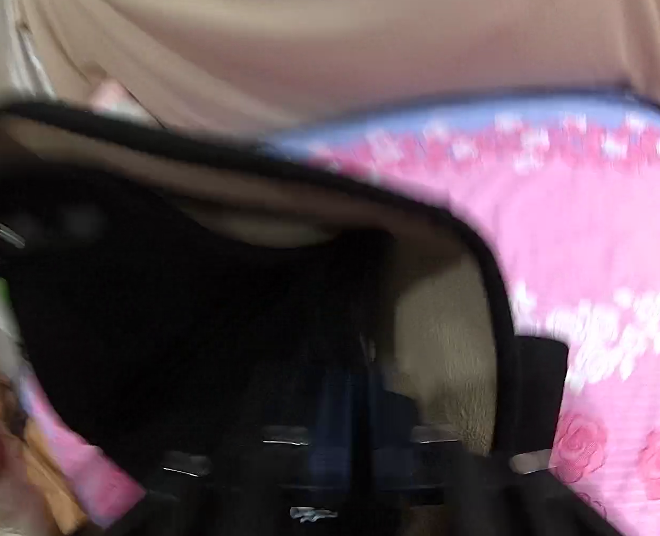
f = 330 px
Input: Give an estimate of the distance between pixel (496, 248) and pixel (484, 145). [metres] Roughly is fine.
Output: approx. 0.19 metres
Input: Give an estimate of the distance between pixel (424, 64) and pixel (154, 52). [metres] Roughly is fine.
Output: approx. 0.54 metres
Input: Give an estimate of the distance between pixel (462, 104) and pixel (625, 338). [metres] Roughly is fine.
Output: approx. 0.42 metres
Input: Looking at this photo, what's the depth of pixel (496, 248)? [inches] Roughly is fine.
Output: approx. 9 inches
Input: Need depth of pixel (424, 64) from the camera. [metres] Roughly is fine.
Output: approx. 0.37 metres
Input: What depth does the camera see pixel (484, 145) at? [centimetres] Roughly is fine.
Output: approx. 36 centimetres
